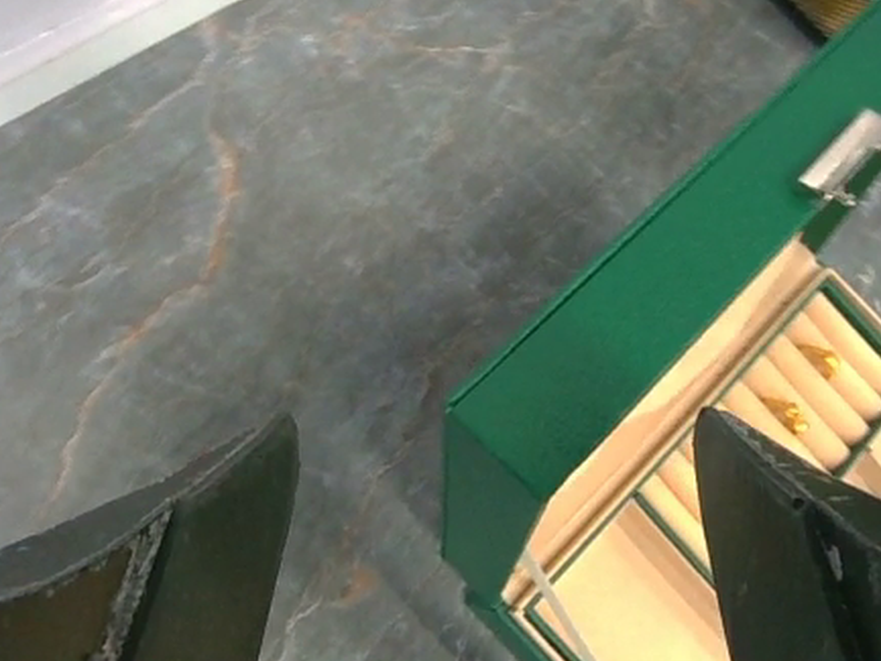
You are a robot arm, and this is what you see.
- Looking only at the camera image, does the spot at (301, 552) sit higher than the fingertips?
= no
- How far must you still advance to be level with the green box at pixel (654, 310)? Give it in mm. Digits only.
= 34
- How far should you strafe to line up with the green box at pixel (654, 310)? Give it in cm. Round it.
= 3 right
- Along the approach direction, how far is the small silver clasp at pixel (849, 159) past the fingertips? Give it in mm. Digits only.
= 73
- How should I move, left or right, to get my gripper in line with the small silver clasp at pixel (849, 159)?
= right
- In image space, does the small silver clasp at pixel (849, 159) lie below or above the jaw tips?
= above
